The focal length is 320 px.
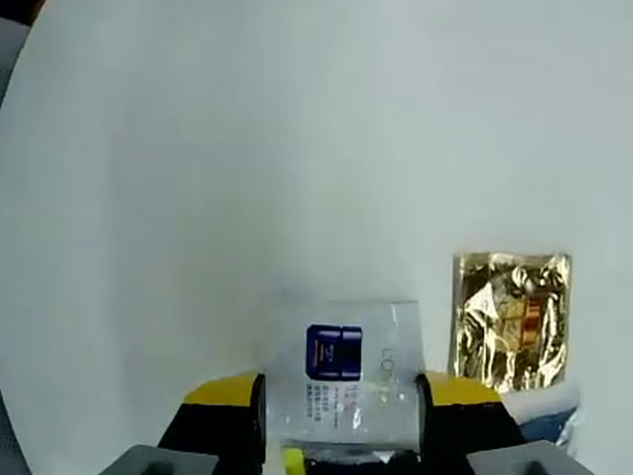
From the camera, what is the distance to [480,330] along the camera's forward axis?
12.0cm

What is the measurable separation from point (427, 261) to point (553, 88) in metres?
0.121

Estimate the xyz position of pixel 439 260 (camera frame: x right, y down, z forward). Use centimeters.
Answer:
(5.0, 0.9, 12.3)

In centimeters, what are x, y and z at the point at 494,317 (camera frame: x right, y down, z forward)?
(7.6, 3.5, 12.0)

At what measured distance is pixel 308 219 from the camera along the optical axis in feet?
0.421

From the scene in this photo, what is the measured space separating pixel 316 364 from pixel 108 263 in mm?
110

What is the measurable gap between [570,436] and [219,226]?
21.5 centimetres

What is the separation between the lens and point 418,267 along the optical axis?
0.124 metres

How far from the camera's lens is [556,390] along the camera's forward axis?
11.4cm

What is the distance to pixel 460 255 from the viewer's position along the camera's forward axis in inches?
4.83

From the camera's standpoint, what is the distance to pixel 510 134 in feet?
0.406

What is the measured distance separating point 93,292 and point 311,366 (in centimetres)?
11.6

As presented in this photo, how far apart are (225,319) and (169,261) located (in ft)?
0.118

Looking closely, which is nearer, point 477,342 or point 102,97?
point 477,342

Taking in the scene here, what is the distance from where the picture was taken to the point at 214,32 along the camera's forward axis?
13.8 cm

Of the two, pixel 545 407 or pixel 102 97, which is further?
pixel 102 97

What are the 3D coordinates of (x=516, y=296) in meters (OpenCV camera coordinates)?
(0.087, 0.026, 0.119)

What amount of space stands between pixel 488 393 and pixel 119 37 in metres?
0.258

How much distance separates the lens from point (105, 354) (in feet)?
0.434

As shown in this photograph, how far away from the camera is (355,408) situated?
0.122 meters
